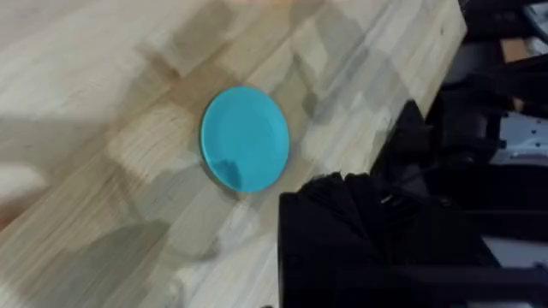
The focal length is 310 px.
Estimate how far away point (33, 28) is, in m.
0.231
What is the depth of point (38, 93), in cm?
23.0
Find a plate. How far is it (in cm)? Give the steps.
Pixel: (246, 138)
Edge pixels: (244, 86), (244, 192)
Size in the image = 192 - 86 = 106 px
Physical size ~ 11.5 cm
Distance from the camera = focal length * physical size / size in the image = 310 * 11.5 / 106 = 33.6 cm
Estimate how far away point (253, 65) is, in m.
0.361
